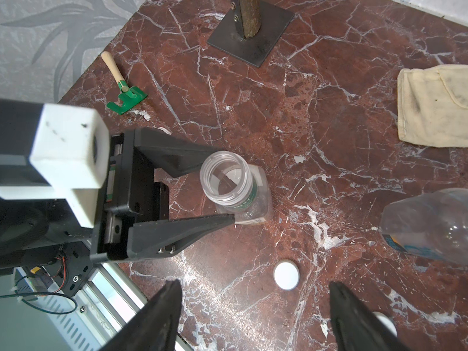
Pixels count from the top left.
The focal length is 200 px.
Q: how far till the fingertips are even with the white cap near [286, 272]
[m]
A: 0.15 m
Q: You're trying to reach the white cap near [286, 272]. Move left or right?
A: right
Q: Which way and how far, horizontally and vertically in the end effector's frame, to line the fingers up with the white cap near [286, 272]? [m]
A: right by 0.05 m, down by 0.17 m
